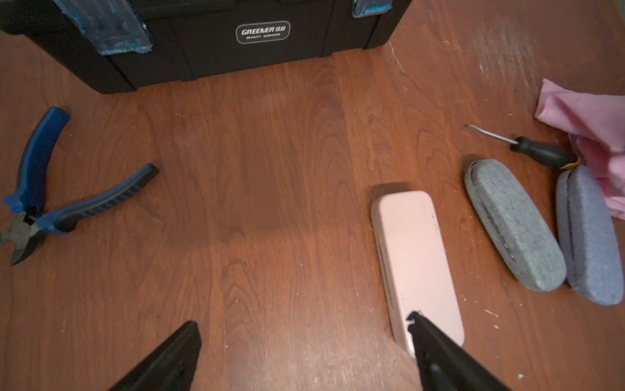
- How far from the tips of my gripper is the screwdriver at [550, 155]?
(A) 146mm (B) 87mm (C) 415mm (D) 246mm
- (C) 415mm
- Tell me if the pink case at [411, 249] is further right than the fingers.
(A) Yes (B) No
- (A) Yes
- Quick one: lateral offset from the jaws to the grey case at [519, 232]?
(A) right by 247mm (B) left by 247mm
- (A) right by 247mm
- How much more forward travel do the fingers need to be level with the grey case at [519, 232]?
(A) 148mm (B) 49mm (C) 103mm (D) 71mm
- (A) 148mm
- Please estimate how far the pink case at [411, 249] lies ahead of the gripper tips along its pointing axis.
(A) 241mm (B) 805mm (C) 440mm (D) 132mm
- (D) 132mm
